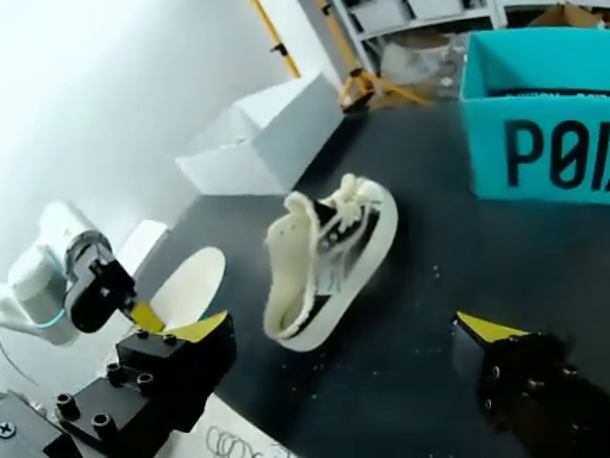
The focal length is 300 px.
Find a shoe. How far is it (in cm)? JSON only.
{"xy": [323, 251], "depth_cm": 33.1}
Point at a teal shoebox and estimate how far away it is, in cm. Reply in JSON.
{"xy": [595, 142], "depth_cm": 23.5}
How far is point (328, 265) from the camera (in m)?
0.34
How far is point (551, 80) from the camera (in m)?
0.42
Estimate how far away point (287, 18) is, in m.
1.85
